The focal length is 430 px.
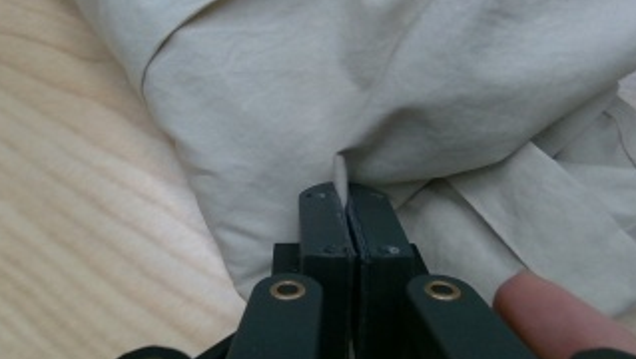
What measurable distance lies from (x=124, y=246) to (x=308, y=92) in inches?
2.58

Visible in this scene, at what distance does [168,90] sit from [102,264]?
5.0 centimetres

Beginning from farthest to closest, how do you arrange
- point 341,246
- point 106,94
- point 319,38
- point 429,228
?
point 106,94 → point 319,38 → point 429,228 → point 341,246

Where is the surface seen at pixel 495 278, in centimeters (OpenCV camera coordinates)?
(3.8, 2.1, 9.3)

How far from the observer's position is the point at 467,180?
103 mm

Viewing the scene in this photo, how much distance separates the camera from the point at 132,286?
4.35 inches

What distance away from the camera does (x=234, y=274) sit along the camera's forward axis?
97 mm

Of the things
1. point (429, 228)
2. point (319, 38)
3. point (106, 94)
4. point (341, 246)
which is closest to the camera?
point (341, 246)

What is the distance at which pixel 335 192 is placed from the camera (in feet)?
0.314

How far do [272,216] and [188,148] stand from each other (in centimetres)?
2.9

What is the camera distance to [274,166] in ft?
0.345

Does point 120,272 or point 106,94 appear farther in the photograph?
point 106,94

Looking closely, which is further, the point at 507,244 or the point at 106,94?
the point at 106,94

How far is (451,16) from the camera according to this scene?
0.091m

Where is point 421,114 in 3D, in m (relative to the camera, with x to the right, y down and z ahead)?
(0.022, -0.014, 0.093)

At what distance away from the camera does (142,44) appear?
123 millimetres

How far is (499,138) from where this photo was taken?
0.094 metres

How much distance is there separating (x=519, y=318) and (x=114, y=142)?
0.404 ft

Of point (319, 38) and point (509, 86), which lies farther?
point (319, 38)

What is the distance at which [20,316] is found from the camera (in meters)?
0.107

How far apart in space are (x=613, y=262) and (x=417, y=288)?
0.049 meters

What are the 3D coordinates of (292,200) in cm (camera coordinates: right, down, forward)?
(-0.6, 0.5, 10.3)
